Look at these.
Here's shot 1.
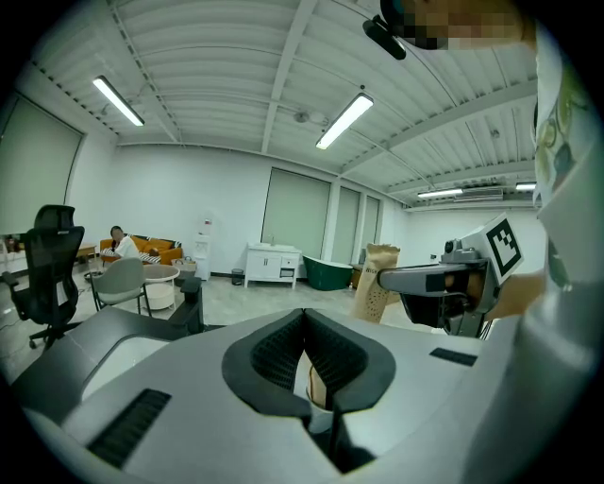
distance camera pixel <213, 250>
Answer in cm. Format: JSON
{"estimate_cm": 287}
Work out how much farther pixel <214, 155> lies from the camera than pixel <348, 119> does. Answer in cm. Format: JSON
{"estimate_cm": 118}
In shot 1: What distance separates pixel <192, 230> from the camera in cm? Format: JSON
{"estimate_cm": 268}
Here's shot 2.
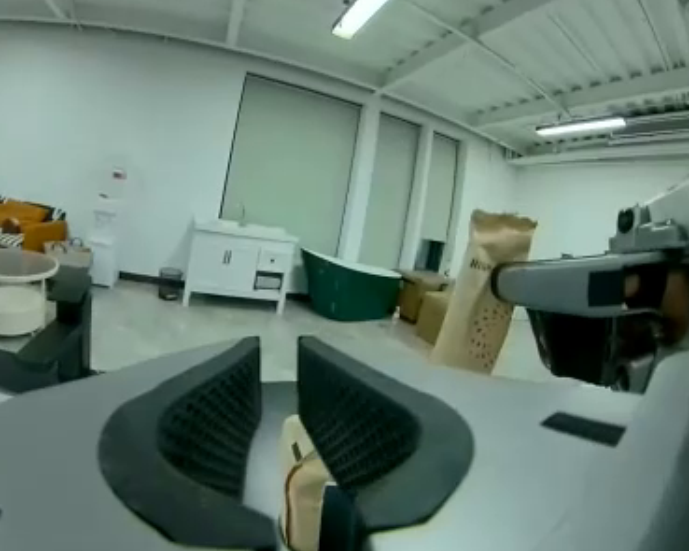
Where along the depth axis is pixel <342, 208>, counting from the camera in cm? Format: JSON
{"estimate_cm": 386}
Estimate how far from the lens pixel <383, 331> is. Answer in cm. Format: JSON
{"estimate_cm": 333}
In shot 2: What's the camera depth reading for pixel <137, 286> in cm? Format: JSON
{"estimate_cm": 260}
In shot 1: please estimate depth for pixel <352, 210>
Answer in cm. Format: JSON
{"estimate_cm": 430}
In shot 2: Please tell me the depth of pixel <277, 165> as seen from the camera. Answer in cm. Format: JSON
{"estimate_cm": 325}
